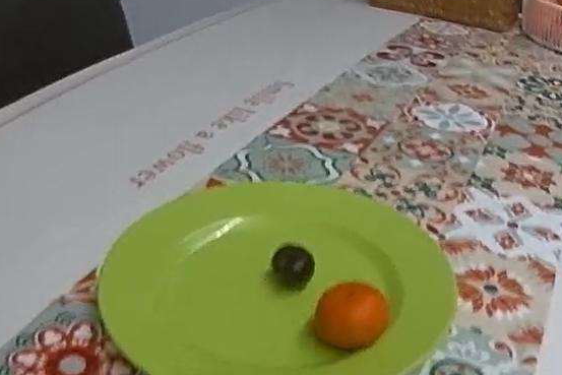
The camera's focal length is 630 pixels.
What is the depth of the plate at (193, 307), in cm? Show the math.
Physical size ≈ 21.5 cm
Opposite edges: (99, 297), (455, 297)
Size in pixels = 455 - 99 = 356 px
Distance from the camera = focal length * physical size / size in pixels = 630 * 21.5 / 356 = 38.0 cm
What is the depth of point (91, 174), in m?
0.52
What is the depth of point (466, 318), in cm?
38.8
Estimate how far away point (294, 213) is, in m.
0.45
